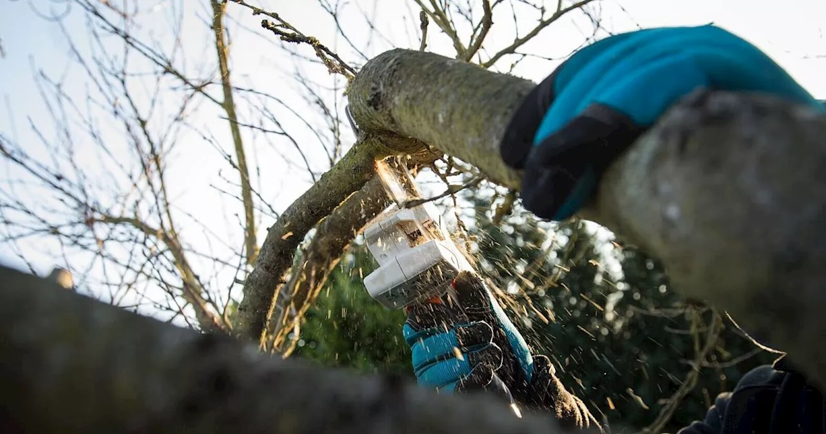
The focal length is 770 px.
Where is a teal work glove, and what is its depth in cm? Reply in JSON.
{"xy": [485, 354], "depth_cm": 84.6}
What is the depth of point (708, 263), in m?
0.397
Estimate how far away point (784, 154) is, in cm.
38.9
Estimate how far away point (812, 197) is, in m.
0.384
